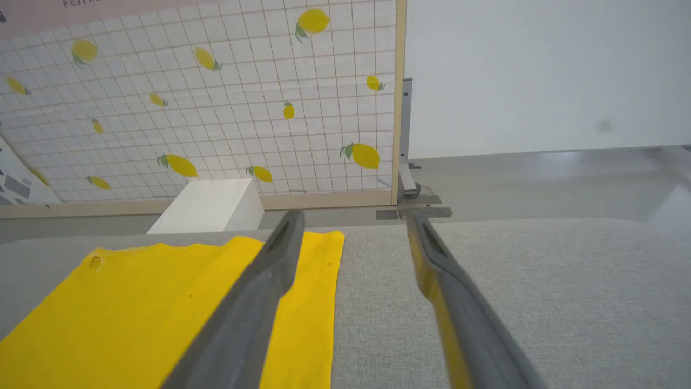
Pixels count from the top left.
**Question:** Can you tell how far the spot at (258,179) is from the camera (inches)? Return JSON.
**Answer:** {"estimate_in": 35.0}

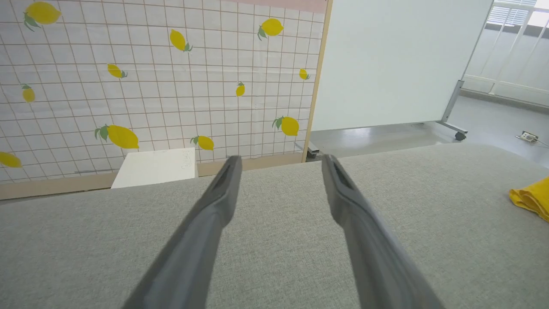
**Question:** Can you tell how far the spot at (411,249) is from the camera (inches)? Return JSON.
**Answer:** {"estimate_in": 8.3}

